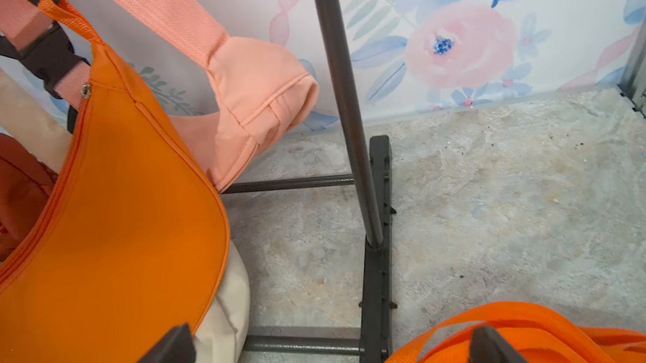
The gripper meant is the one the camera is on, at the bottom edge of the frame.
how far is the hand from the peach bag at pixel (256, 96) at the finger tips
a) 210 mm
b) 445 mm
a
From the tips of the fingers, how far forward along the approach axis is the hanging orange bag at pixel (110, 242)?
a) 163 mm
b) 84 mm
a
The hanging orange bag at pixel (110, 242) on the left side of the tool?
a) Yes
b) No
a
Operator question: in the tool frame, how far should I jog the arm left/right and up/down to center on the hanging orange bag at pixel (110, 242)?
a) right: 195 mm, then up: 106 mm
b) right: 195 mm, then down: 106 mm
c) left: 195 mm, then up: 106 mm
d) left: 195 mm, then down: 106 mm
d
